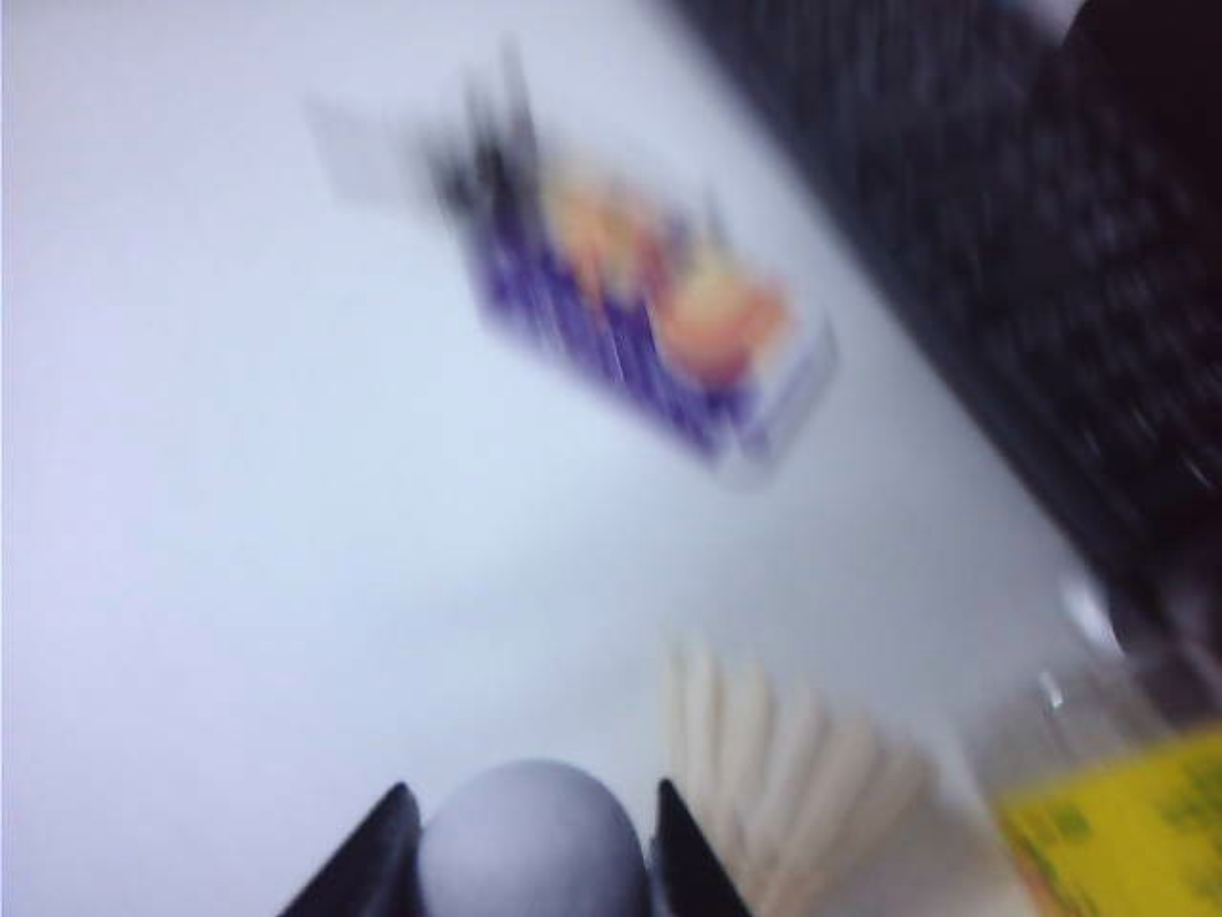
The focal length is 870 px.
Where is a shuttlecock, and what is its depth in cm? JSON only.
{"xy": [795, 788], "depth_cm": 23.1}
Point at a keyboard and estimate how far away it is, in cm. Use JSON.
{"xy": [1041, 247], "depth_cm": 28.2}
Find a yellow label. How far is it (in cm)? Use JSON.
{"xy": [1117, 839], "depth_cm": 18.1}
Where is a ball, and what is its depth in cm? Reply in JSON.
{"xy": [531, 841], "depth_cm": 8.3}
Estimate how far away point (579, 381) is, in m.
0.273
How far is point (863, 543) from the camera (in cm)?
26.3
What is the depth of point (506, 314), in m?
0.279
